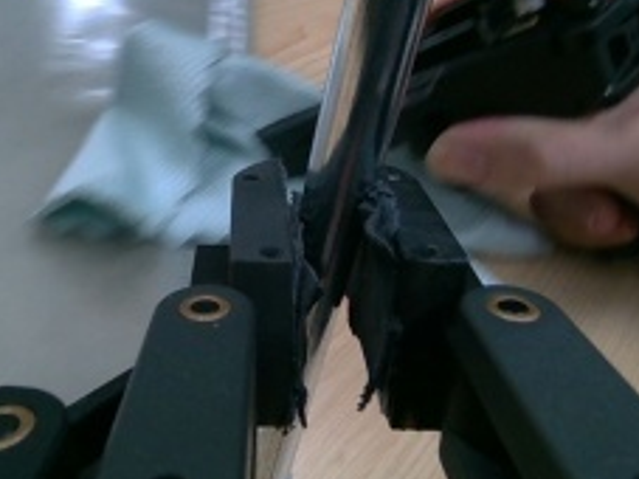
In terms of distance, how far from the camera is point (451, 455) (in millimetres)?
83

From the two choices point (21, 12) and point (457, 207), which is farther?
point (21, 12)

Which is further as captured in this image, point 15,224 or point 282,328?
point 15,224

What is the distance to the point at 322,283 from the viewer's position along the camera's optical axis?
0.325ft

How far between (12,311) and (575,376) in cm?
16.8

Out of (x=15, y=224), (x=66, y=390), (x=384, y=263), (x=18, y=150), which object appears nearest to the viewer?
(x=384, y=263)

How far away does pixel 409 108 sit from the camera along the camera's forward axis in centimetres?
20.1

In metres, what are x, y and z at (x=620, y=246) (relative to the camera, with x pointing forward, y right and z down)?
(0.238, 0.110, 0.002)

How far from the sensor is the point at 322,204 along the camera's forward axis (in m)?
0.094

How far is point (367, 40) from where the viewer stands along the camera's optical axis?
0.263 feet

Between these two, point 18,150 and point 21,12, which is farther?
point 21,12

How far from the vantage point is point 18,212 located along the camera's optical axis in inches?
8.44

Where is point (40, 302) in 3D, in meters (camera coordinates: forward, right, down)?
(0.187, -0.089, 0.020)

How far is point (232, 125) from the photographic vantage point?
0.247 meters

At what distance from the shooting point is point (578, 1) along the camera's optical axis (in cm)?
17.4

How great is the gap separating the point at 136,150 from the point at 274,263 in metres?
0.166

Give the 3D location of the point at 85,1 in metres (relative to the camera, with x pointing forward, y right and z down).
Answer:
(0.361, -0.146, -0.148)

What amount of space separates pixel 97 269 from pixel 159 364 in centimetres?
15.0

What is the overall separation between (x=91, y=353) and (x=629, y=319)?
0.189 metres

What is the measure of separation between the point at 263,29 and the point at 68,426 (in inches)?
13.70

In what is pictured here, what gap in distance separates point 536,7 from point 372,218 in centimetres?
12.5

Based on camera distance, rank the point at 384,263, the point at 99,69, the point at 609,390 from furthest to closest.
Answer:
the point at 99,69 > the point at 384,263 > the point at 609,390

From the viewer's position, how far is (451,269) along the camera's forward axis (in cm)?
8.1
